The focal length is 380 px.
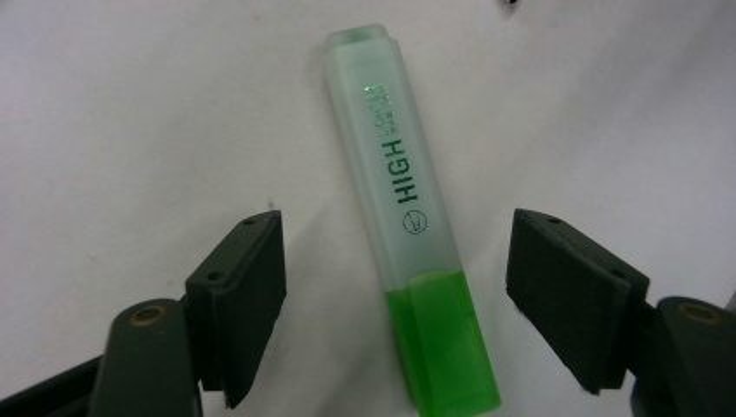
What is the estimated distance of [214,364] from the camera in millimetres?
65

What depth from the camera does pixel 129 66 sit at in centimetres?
12.5

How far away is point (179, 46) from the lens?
128mm

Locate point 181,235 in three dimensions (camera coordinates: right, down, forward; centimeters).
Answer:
(-5.9, 0.8, 11.8)

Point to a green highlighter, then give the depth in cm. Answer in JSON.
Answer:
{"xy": [408, 235], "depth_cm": 10.9}

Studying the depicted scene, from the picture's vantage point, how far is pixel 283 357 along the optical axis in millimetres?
115

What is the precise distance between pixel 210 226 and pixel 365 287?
0.173 ft

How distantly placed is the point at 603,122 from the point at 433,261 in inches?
3.38

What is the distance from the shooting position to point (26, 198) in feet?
0.38

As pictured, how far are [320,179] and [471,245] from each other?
0.179 ft

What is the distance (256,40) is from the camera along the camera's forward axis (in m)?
0.13

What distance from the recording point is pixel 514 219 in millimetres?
93

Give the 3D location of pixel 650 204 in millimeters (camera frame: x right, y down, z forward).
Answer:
(100, -2, 133)

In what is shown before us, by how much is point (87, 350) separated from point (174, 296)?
0.094ft

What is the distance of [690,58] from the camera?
0.470 ft
